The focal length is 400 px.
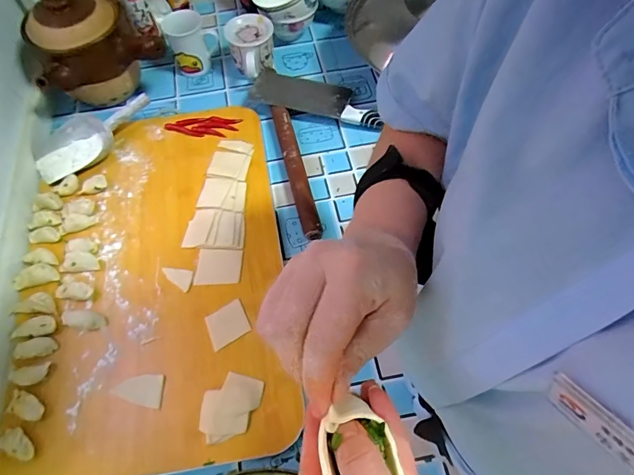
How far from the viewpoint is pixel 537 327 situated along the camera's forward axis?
0.625ft

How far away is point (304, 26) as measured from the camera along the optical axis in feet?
2.653

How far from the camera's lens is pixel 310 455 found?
19.1 cm

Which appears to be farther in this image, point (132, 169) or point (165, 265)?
point (132, 169)

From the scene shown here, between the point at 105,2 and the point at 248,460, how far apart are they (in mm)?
738

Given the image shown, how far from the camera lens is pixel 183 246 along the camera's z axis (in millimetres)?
608

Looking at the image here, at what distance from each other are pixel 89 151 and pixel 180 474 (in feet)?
1.766

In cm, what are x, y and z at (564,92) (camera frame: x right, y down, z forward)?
(10.9, -6.4, 18.1)

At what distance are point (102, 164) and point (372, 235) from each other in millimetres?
595

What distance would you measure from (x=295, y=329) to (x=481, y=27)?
196mm

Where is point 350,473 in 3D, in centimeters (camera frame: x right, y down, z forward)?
(1.3, 10.0, 16.7)

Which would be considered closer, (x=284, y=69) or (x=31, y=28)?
(x=31, y=28)

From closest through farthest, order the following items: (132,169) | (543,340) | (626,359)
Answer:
(626,359)
(543,340)
(132,169)

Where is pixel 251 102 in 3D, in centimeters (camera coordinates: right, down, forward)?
(-12.4, -25.4, 74.2)

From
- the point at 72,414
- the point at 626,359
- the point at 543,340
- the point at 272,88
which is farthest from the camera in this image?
the point at 272,88

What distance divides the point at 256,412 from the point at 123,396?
0.178 metres

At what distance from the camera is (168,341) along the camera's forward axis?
21.16 inches

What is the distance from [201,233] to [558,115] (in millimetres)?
511

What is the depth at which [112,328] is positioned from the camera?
1.802 feet

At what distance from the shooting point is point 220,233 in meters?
0.609

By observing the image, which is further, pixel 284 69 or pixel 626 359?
pixel 284 69

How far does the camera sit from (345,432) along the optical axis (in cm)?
18.8

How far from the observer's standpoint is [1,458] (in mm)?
453
